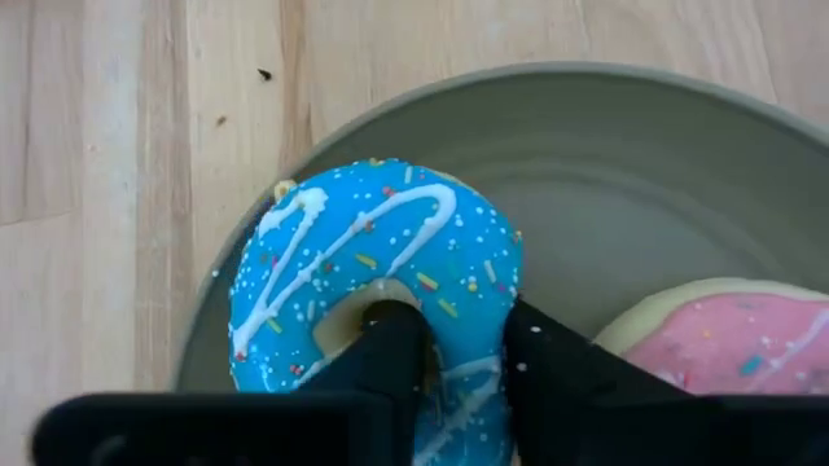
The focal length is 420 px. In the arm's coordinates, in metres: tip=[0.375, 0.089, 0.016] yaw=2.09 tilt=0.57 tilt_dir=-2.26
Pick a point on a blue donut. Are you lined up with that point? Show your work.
Blue donut: pixel (372, 273)
Where the gripper would land: (455, 306)
Error right in the picture ≈ -0.013 m
Error up in the picture ≈ 0.007 m
Picture right, in the arm's axes = (cos(yaw), sin(yaw)) = (cos(2.09), sin(2.09)) = (-0.496, 0.868)
Picture up, in the arm's axes = (-sin(yaw), cos(yaw)) = (-0.868, -0.496)
Move = error right · picture right + error up · picture up = -0.013 · (-0.496, 0.868) + 0.007 · (-0.868, -0.496) = (0.000, -0.015) m
Target = tip + move = (0.375, 0.089) + (0.000, -0.015) = (0.375, 0.074) m
Length of the move = √(0.000² + (-0.015)²) = 0.015 m
Lined up (within 0.02 m)? 0.015 < 0.02, so yes
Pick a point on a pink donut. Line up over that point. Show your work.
Pink donut: pixel (727, 342)
Where the gripper would land: (455, 306)
Error right in the picture ≈ 0.057 m
Error up in the picture ≈ -0.006 m
Picture right, in the arm's axes = (cos(yaw), sin(yaw)) = (cos(2.09), sin(2.09)) = (-0.496, 0.868)
Picture up, in the arm's axes = (-sin(yaw), cos(yaw)) = (-0.868, -0.496)
Move = error right · picture right + error up · picture up = 0.057 · (-0.496, 0.868) + (-0.006) · (-0.868, -0.496) = (-0.023, 0.052) m
Target = tip + move = (0.375, 0.089) + (-0.023, 0.052) = (0.352, 0.141) m
Length of the move = √((-0.023)² + 0.052²) = 0.057 m
Lined up already (within 0.02 m)? 0.057 ≥ 0.02, so no
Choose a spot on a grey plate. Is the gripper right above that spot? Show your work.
Grey plate: pixel (622, 168)
Where the gripper would land: (455, 306)
Error right in the picture ≈ 0.045 m
Error up in the picture ≈ 0.038 m
Picture right, in the arm's axes = (cos(yaw), sin(yaw)) = (cos(2.09), sin(2.09)) = (-0.496, 0.868)
Picture up, in the arm's axes = (-sin(yaw), cos(yaw)) = (-0.868, -0.496)
Move = error right · picture right + error up · picture up = 0.045 · (-0.496, 0.868) + 0.038 · (-0.868, -0.496) = (-0.055, 0.020) m
Target = tip + move = (0.375, 0.089) + (-0.055, 0.020) = (0.320, 0.109) m
Length of the move = √((-0.055)² + 0.020²) = 0.059 m
Lined up (within 0.02 m)? 0.059 ≥ 0.02, so no
